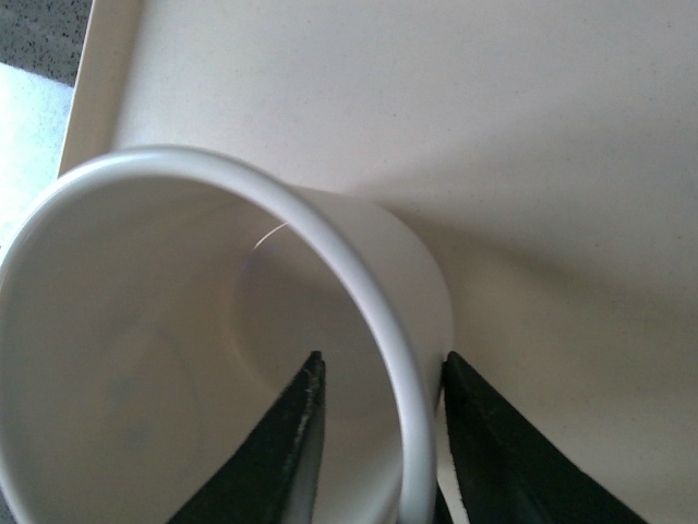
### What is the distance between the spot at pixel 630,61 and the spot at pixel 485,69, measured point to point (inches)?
Approximately 1.6 inches.

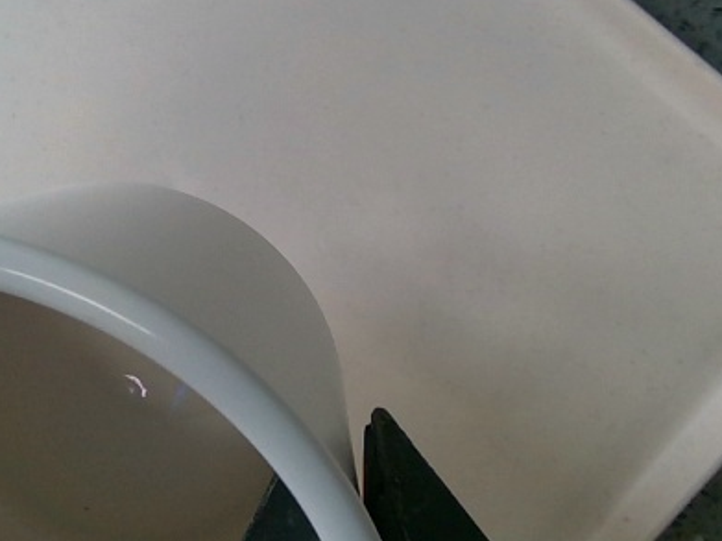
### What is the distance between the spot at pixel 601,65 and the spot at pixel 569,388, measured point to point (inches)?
Approximately 3.4 inches.

